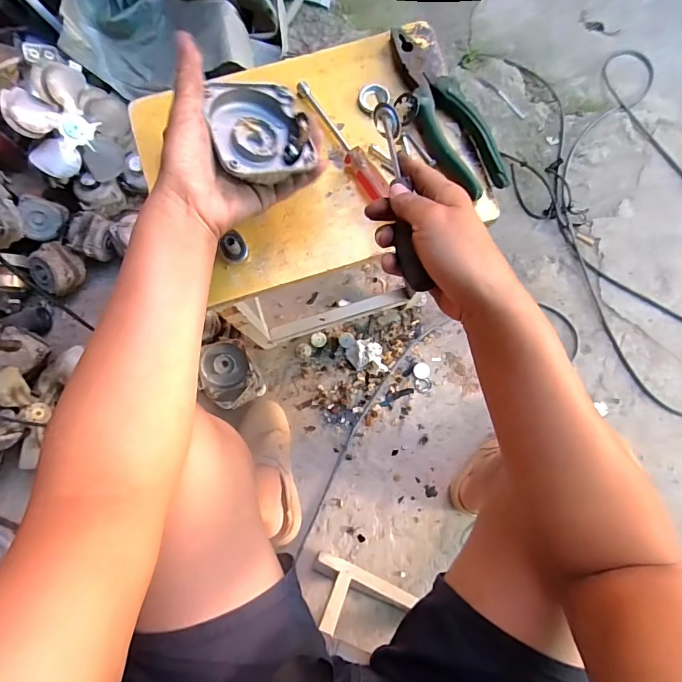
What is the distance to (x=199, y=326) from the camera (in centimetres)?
32.6

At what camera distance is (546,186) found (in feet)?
2.86

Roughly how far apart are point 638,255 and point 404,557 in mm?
738

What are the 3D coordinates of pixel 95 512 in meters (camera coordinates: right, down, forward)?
(-0.137, 0.096, 0.239)

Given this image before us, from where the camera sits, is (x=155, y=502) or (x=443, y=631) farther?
(x=443, y=631)

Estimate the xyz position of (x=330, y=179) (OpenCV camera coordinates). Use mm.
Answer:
(-11, -165, 438)

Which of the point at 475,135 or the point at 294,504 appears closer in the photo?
the point at 475,135

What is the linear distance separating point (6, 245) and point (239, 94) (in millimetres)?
714

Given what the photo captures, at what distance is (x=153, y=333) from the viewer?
28.9 cm

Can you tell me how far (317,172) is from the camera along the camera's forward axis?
0.36 meters

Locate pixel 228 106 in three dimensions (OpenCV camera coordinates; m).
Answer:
(-0.093, -0.194, 0.353)

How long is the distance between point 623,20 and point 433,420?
987 millimetres

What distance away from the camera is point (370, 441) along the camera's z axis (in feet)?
2.68

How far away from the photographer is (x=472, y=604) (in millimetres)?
380

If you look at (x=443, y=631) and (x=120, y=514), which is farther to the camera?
(x=443, y=631)

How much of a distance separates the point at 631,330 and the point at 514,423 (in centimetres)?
68.5

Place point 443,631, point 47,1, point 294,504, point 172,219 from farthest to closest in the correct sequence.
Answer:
point 47,1 → point 294,504 → point 443,631 → point 172,219

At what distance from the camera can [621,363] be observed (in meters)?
0.82

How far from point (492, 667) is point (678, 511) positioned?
24.65 inches

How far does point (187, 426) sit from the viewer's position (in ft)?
1.00

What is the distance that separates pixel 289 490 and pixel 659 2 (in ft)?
4.29

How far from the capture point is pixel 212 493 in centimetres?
34.2

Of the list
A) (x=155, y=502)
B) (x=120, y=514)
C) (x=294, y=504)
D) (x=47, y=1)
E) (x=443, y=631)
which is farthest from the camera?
(x=47, y=1)
